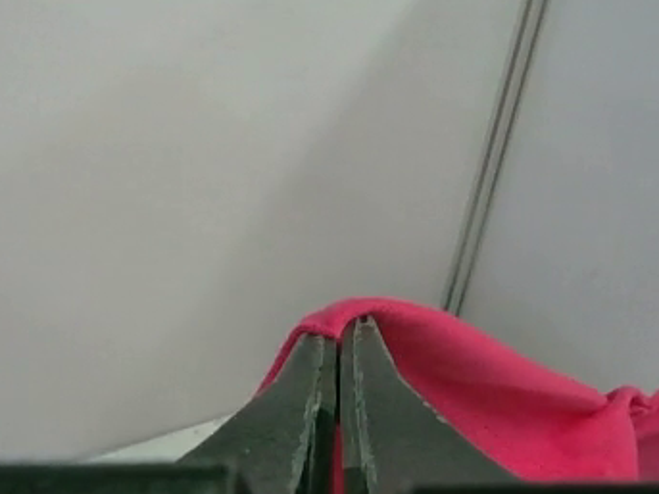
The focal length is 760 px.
How far is pixel 492,333 from where the picture was taken?
roughly 1.216 m
depth from camera for pixel 179,104
roughly 0.817 m
What distance is there between pixel 179,104 and pixel 208,291?
roughly 0.255 m
What's the camera's distance to pixel 396,6?
roughly 0.926 m
